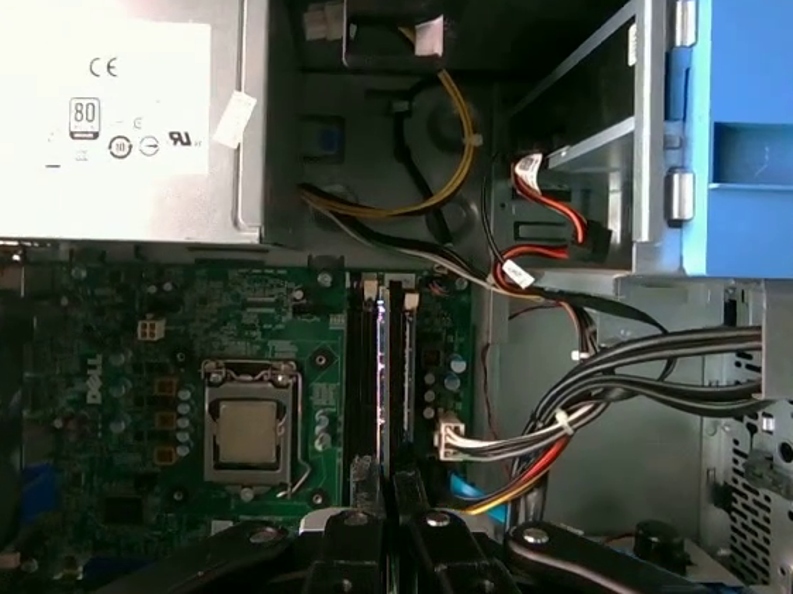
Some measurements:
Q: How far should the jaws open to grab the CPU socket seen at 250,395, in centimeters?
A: About 4.8 cm across.
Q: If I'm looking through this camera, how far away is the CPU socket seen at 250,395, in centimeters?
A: 29.4 cm from the camera.
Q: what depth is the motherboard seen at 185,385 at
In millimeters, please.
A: Maybe 297 mm.
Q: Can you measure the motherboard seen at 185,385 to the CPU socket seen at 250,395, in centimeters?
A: Around 3.6 cm.
